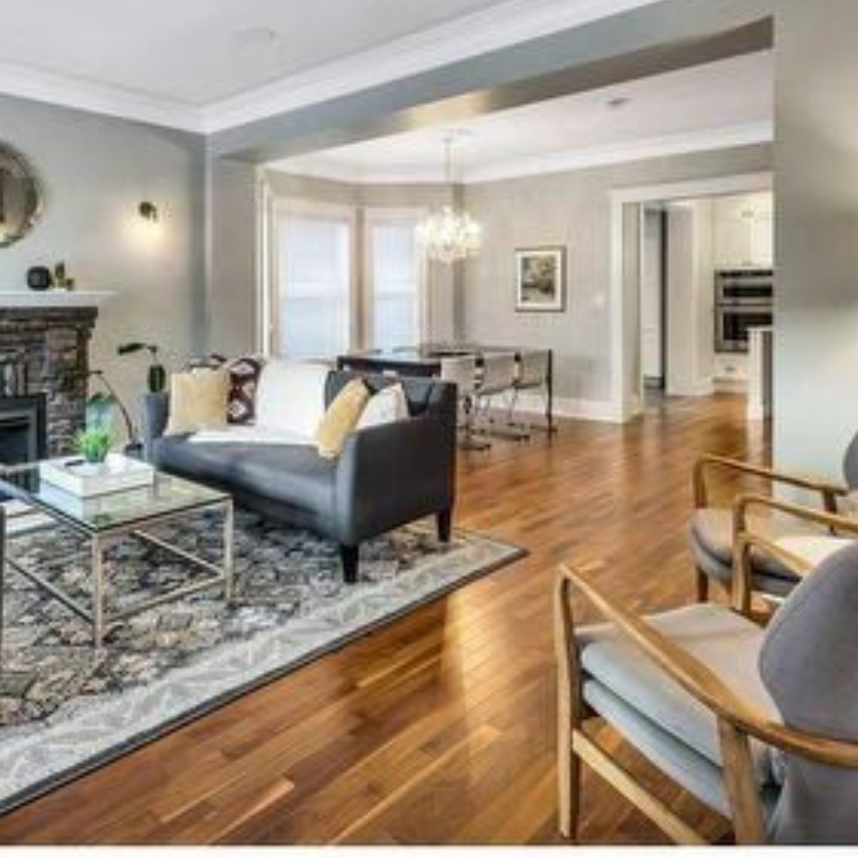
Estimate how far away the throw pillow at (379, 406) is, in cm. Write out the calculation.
Edges: (355, 427), (409, 413)
Physical span ≈ 27.1 cm
Span in the image = sqrt((409 - 355)^2 + (427 - 413)^2) = 56 px
Focal length ≈ 720 px
Depth = focal length * physical span / span in the image = 720 * 27.1 / 56 = 348.4 cm
